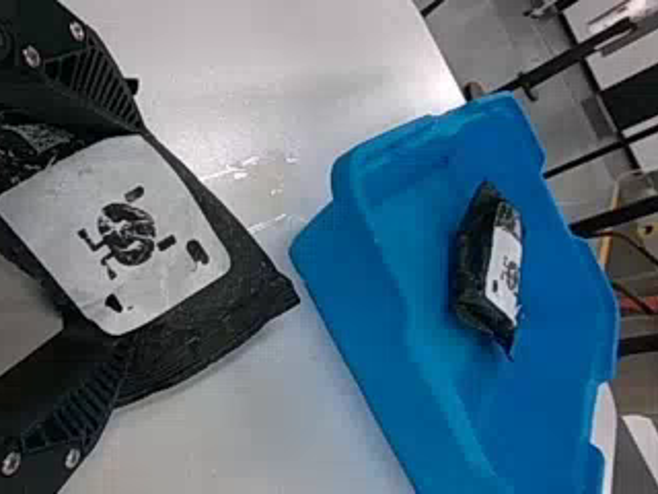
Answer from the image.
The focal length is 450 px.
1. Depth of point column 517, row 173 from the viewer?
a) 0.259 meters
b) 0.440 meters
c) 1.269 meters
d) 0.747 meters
b)
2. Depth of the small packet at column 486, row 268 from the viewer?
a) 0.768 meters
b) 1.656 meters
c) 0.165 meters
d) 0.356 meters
d)
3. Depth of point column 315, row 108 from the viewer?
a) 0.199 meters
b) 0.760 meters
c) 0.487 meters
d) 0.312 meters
d)
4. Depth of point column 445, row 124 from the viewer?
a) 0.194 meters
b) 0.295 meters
b)
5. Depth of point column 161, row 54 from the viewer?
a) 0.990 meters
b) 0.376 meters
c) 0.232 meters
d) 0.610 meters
c)
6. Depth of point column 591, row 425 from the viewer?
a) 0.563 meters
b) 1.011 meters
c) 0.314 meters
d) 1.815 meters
c)
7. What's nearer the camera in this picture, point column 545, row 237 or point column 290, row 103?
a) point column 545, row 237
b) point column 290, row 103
b)
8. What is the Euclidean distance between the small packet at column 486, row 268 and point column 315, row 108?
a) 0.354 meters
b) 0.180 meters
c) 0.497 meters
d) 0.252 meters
b)
